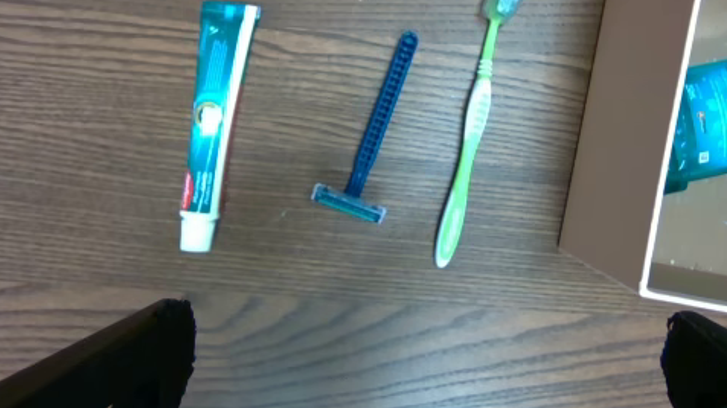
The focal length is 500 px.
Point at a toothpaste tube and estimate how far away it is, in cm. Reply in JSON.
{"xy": [230, 19], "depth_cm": 28.6}
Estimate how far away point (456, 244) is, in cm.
30.4
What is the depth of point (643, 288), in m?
0.21
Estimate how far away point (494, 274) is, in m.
0.31
